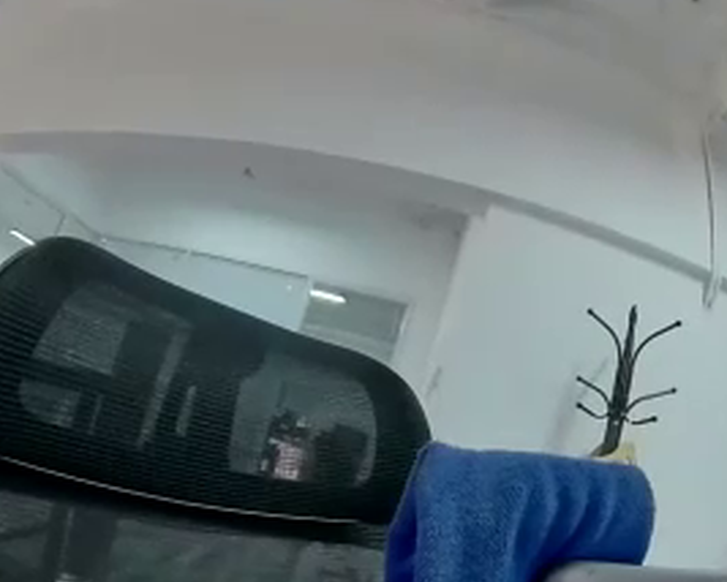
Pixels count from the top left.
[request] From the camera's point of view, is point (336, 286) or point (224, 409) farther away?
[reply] Point (336, 286)
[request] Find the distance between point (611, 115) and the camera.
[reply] 185 centimeters
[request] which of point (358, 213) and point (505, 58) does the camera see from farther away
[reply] Point (358, 213)
